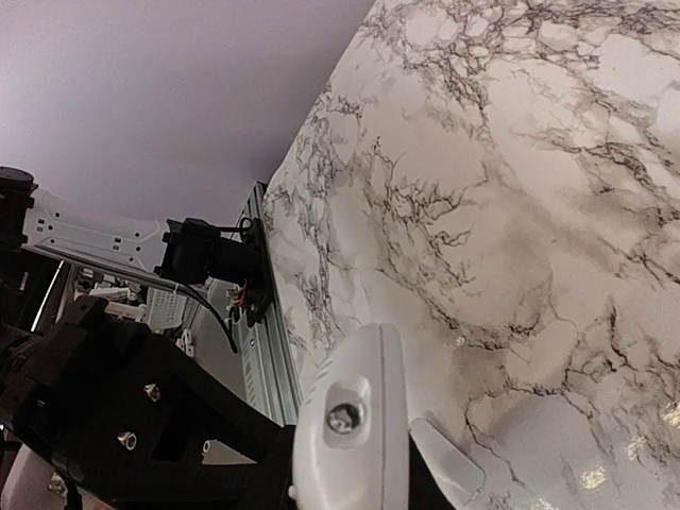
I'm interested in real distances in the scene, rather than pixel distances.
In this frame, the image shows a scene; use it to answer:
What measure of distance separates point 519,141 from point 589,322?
11.9 centimetres

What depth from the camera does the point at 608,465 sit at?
107 mm

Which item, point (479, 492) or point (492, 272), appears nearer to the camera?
point (479, 492)

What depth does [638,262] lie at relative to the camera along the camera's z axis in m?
0.12

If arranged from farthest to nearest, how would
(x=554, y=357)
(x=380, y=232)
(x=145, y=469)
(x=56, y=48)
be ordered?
(x=56, y=48)
(x=380, y=232)
(x=554, y=357)
(x=145, y=469)

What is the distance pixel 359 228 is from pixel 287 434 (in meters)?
0.26

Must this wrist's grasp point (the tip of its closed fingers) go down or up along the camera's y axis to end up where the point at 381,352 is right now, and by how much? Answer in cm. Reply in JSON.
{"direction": "up", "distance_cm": 3.4}

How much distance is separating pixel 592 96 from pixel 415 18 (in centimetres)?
26.7

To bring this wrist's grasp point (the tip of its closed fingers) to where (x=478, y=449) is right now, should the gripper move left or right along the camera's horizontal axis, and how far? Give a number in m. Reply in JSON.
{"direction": "right", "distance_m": 0.077}

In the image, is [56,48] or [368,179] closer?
[368,179]

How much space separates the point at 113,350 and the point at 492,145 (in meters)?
0.24

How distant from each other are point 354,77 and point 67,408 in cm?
47.2

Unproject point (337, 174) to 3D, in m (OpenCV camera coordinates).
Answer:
(0.006, -0.087, 0.408)

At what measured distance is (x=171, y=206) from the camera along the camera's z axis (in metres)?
0.70

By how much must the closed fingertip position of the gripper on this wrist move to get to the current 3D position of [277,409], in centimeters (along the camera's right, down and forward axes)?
(-6.1, 12.0, 27.8)

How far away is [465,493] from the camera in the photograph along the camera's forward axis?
161 mm

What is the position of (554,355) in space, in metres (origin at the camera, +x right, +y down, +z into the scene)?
(0.108, 0.050, 0.150)

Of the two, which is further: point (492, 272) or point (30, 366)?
point (492, 272)

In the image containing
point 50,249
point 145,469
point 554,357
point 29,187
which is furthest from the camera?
point 50,249

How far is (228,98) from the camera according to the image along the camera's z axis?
22.93 inches

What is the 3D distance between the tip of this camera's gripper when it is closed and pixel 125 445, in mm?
71

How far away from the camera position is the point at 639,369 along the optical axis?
0.364ft

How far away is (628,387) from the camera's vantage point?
0.370ft

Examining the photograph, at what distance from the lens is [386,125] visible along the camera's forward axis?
345mm

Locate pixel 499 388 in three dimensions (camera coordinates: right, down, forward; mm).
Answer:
(89, 72, 170)

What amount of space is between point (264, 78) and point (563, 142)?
52.6cm

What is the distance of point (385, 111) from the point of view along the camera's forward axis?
1.162 feet
